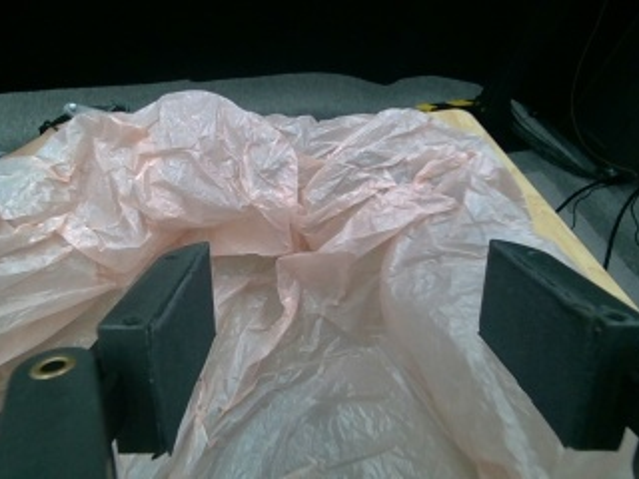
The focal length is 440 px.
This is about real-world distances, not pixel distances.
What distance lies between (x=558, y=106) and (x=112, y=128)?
177.5 centimetres

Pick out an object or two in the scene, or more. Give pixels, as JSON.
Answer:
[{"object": "film", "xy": [304, 230]}]

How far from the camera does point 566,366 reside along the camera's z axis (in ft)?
0.24

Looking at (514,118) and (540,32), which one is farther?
(514,118)

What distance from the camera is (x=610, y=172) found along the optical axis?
5.277 feet

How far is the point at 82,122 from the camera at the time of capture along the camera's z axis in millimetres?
162

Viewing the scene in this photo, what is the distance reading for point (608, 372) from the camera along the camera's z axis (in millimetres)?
67

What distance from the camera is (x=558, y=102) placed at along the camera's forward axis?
1.58 meters

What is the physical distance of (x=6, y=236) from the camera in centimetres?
13.6

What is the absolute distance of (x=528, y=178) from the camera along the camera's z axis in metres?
1.62

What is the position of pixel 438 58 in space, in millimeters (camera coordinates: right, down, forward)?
(424, -647, 1560)

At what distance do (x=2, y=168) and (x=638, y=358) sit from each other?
0.615 feet

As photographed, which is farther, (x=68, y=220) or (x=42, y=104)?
(x=42, y=104)

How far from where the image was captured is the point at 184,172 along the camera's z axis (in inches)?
5.94

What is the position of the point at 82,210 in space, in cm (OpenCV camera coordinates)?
(-8.3, -1.0, 14.9)

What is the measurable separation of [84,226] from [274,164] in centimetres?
6.9

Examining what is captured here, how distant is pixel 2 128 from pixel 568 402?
1.78 metres
